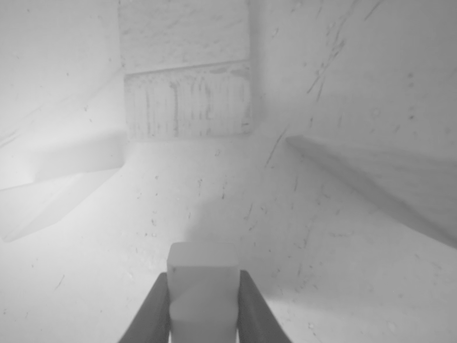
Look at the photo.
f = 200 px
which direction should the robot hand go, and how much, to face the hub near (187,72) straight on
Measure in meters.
left 0.008 metres; up 0.086 metres
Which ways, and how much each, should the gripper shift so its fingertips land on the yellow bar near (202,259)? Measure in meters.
left 0.000 metres; up 0.021 metres; back 0.005 metres
